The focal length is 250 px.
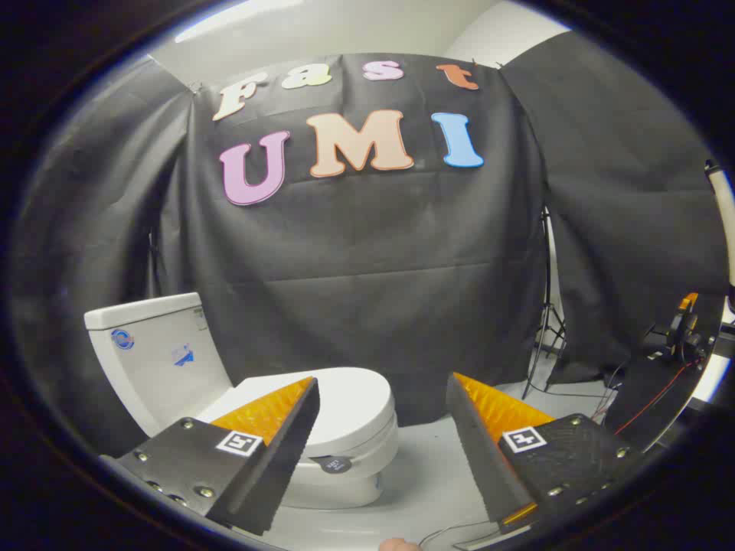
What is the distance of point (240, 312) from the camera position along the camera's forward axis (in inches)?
35.34

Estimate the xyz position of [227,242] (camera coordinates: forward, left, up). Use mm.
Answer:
(892, 566, 154)

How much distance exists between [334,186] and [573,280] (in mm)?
1031

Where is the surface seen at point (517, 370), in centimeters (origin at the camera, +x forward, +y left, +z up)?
(89.5, -65.8, -48.3)

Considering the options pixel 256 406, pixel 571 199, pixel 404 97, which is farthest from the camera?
pixel 404 97

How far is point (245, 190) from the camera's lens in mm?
880

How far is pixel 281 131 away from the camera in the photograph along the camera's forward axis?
32.74 inches

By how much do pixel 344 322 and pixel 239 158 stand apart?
0.90 m

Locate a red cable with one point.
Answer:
(648, 405)

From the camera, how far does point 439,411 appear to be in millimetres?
820

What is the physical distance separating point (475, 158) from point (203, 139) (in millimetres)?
1266

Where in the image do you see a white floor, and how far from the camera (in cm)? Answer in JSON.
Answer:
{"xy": [426, 467], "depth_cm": 51.4}

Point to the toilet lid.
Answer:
(341,402)

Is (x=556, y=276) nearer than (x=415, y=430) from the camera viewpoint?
No

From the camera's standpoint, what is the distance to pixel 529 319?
0.86 meters

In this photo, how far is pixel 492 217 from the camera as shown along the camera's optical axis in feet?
2.58

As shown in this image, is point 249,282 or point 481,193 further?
point 249,282

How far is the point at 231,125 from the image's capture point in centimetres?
85.2

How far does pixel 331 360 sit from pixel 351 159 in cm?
83.8

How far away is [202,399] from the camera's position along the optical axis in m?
0.46
